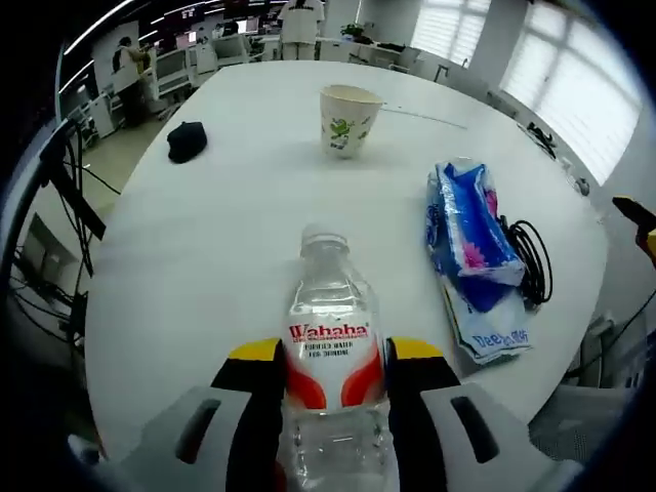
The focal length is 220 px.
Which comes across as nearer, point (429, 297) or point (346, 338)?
point (346, 338)

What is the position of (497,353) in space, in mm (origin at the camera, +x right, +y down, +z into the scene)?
(128, 86, 119)

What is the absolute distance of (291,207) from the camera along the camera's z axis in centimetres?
20.4

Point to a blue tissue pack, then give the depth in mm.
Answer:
[468, 231], 178 mm

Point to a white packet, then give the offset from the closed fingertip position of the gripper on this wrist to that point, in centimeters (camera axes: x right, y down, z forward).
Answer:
[492,330], offset (14.4, 2.7, 2.1)

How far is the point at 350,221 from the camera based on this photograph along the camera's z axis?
20.4cm

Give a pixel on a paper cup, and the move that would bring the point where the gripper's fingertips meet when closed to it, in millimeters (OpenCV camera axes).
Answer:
(349, 120), offset (18, -185, 84)

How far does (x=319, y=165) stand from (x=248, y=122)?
0.553ft

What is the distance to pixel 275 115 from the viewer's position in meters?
0.312

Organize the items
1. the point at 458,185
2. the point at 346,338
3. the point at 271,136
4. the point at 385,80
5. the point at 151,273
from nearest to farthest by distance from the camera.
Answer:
the point at 346,338
the point at 151,273
the point at 458,185
the point at 271,136
the point at 385,80

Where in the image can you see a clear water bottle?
(331, 308)

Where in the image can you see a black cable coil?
(533, 269)

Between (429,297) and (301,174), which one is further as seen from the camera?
(301,174)

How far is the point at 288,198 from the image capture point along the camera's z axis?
0.690ft

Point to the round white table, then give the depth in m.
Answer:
(226, 256), 0.167 m

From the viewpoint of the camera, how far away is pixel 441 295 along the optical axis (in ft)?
0.569

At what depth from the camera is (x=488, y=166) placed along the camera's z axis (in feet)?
1.109

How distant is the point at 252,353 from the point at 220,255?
0.108 m

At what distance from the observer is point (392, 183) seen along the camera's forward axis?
245 millimetres

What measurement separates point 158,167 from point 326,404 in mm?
339

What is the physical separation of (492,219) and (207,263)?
26.7 cm

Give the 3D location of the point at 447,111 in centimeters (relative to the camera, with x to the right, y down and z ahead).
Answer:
(33.8, -40.2, 49.7)

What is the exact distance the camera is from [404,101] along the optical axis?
1.479 feet
